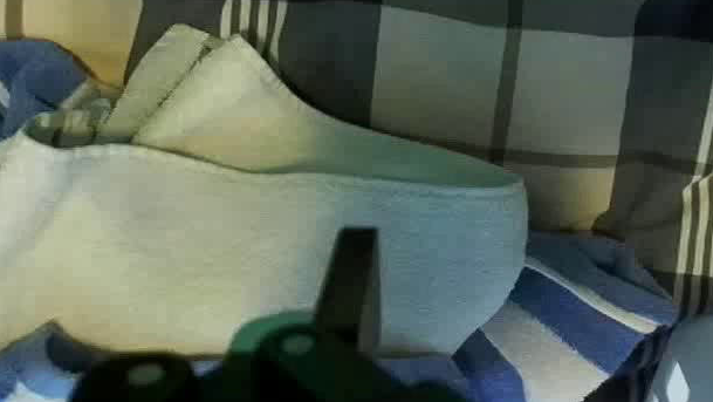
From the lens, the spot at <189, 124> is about 0.461 meters away.
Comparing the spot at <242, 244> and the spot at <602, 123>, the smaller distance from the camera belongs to the spot at <242, 244>.
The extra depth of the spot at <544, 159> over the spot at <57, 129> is 0.077 meters.
